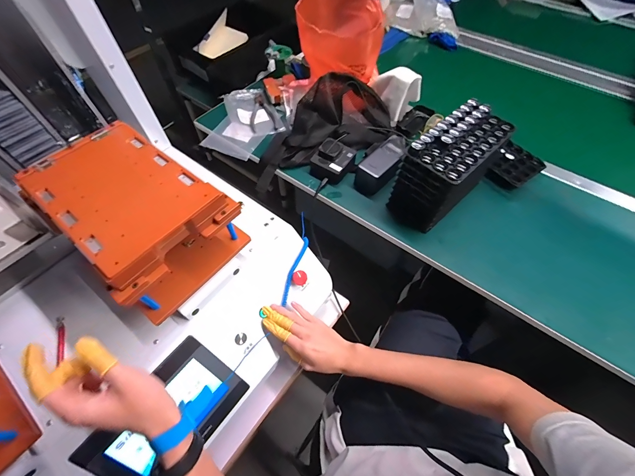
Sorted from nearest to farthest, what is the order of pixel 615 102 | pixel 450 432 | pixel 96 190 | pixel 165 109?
1. pixel 96 190
2. pixel 450 432
3. pixel 615 102
4. pixel 165 109

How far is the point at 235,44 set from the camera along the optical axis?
1194 mm

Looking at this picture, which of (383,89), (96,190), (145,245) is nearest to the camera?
(145,245)

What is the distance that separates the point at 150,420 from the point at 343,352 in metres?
0.300

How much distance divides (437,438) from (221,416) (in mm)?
352

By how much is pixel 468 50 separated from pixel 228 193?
2.821ft

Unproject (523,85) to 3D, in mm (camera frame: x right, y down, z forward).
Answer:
(631, -467, 876)

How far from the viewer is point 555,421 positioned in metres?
0.329

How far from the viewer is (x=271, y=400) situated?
0.592 meters

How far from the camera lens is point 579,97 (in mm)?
788

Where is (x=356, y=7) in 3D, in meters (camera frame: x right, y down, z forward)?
(0.082, -0.492, 0.610)

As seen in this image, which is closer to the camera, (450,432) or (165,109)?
(450,432)

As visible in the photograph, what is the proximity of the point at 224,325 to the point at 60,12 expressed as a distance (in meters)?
0.563

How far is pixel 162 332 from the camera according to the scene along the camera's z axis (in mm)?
456

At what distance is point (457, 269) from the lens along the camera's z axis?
1.617 ft

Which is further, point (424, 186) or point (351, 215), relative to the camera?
point (351, 215)

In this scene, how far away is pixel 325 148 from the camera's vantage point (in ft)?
1.926

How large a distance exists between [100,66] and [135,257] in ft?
1.322

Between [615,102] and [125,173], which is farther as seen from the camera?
[615,102]

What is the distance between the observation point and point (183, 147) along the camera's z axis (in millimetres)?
1545

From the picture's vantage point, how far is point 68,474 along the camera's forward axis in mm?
370

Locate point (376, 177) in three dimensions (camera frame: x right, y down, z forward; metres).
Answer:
(0.113, -0.117, 0.552)

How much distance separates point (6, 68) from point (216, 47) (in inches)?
26.11
